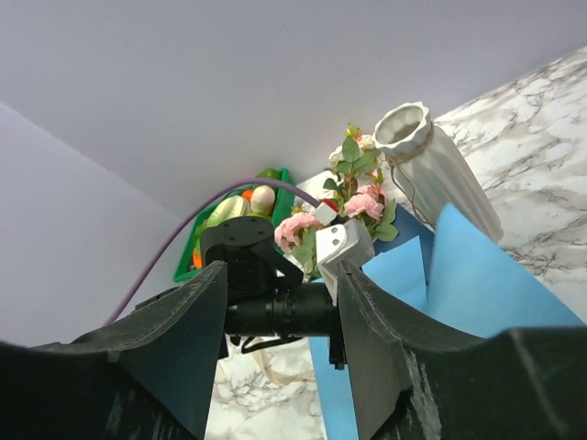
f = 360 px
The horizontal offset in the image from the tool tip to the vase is 16.2 cm right.
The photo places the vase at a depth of 40.9 cm.
